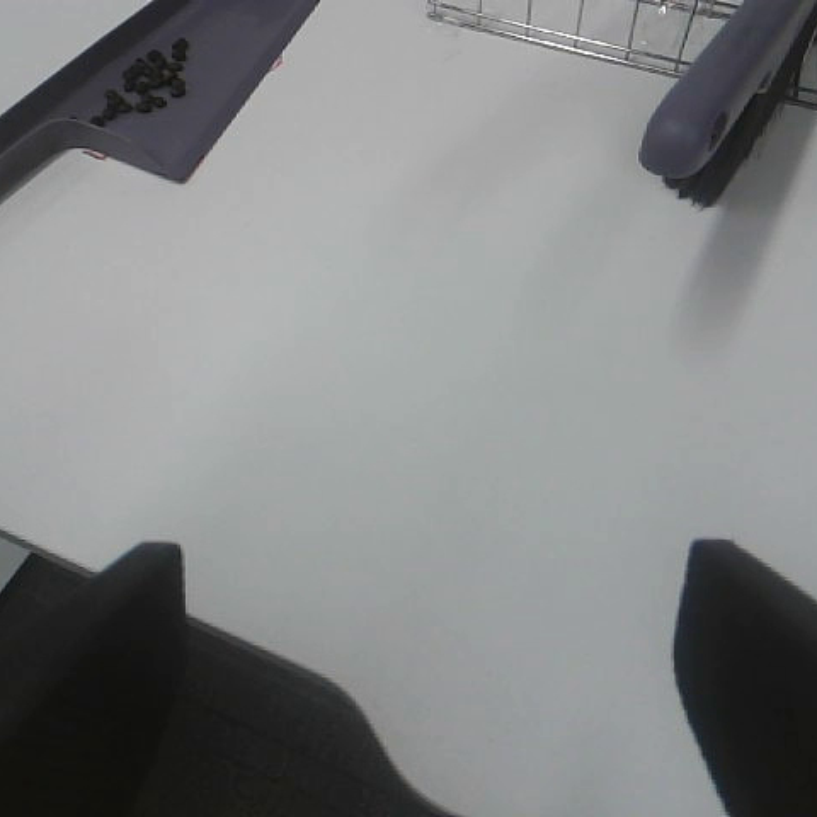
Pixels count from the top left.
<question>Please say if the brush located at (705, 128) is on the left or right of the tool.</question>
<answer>right</answer>
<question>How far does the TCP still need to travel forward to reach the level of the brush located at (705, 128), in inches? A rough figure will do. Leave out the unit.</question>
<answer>10</answer>
